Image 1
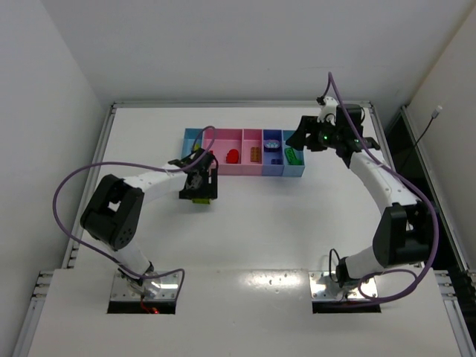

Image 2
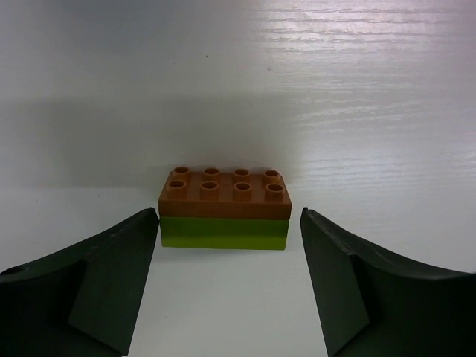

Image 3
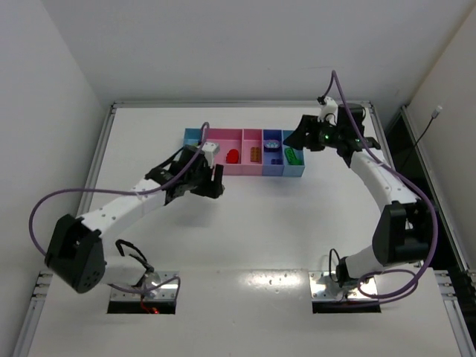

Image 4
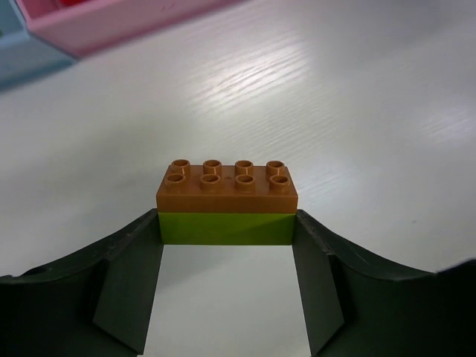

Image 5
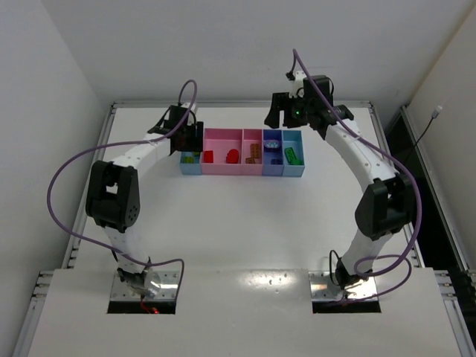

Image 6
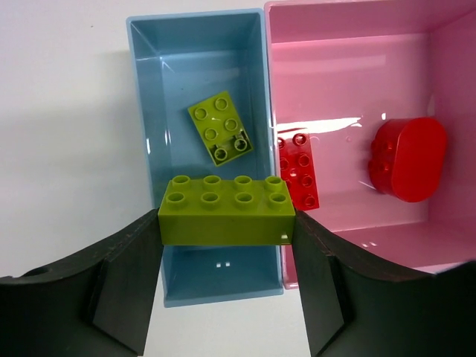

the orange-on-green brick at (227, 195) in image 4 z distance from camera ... 130mm
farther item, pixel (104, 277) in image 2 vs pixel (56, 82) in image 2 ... pixel (56, 82) in image 2
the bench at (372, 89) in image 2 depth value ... 148mm
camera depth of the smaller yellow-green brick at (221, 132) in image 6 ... 213mm
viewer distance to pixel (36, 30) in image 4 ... 152mm
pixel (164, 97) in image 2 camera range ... 146mm
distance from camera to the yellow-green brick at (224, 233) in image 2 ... 146mm
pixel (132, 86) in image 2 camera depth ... 143mm
